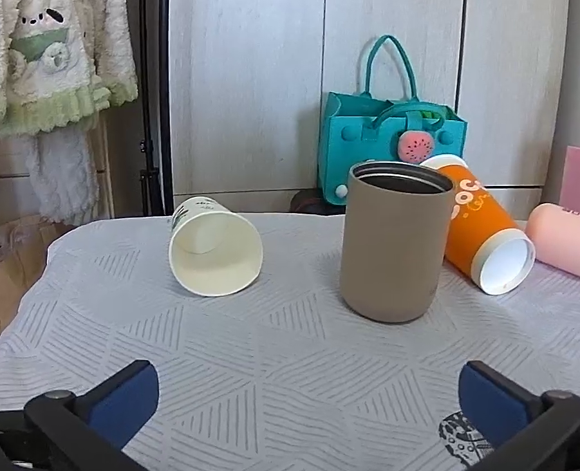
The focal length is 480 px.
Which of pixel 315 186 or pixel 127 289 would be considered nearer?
pixel 127 289

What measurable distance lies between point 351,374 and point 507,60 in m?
1.13

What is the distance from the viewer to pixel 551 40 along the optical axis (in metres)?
1.12

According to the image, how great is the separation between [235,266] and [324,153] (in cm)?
63.5

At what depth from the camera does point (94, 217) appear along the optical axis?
1115mm

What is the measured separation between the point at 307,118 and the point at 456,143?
345 millimetres

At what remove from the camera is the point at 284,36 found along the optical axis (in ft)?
3.30

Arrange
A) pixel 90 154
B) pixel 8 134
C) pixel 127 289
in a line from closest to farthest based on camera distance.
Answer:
pixel 127 289 < pixel 8 134 < pixel 90 154

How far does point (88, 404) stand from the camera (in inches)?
3.91

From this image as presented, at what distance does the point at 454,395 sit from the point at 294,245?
0.727 ft

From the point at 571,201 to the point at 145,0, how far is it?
1.21 metres

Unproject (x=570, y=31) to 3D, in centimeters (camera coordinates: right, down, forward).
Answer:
(80.7, -60.5, 113.3)

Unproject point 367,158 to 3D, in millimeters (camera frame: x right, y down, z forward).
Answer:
(155, -155, 949)

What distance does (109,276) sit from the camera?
38.7 centimetres

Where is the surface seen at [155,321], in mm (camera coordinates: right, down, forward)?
(-98, 61, 336)

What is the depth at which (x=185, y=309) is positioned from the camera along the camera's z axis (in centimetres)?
35.1

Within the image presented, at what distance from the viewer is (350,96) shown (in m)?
1.02

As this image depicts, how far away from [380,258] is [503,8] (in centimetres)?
107.1

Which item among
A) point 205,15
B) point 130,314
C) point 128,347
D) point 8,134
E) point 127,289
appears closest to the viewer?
point 128,347

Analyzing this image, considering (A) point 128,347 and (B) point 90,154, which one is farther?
(B) point 90,154

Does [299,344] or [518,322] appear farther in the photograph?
[518,322]

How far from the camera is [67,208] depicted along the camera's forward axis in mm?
1031

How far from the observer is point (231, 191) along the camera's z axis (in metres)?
1.12
